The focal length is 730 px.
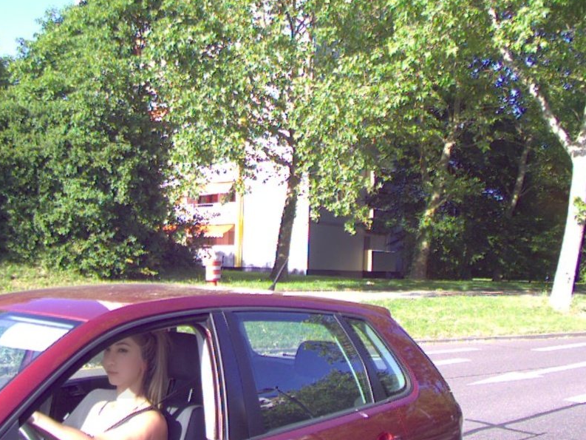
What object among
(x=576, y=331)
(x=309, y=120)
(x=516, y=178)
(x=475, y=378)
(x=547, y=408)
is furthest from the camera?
(x=516, y=178)

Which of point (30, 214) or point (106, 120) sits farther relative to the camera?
point (106, 120)

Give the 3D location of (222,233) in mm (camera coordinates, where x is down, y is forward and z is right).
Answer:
(822, 47863, -4654)

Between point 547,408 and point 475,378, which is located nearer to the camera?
point 547,408

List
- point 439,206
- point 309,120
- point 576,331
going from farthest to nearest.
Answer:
point 439,206 → point 309,120 → point 576,331

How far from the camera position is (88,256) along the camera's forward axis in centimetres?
2139

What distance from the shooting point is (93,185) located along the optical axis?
22.1 metres

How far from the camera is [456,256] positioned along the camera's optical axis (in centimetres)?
4099

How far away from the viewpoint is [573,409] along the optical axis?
910 cm

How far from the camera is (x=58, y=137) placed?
2133 cm

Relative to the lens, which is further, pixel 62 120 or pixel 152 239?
pixel 152 239

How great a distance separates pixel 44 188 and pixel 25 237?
1.54m

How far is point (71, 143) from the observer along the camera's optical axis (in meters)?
22.1

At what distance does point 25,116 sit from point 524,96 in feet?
60.9

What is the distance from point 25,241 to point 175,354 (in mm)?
18467

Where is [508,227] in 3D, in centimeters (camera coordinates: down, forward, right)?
(49, 4381, 1159)

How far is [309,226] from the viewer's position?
4602cm

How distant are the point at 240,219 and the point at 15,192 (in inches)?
1086

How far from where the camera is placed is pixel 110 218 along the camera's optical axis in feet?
73.7

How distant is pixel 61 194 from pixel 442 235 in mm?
23845

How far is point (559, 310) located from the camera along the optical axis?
2292cm

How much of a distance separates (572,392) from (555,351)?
534 cm

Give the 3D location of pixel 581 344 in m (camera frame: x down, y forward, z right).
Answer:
(2.61, 17.03, 6.03)
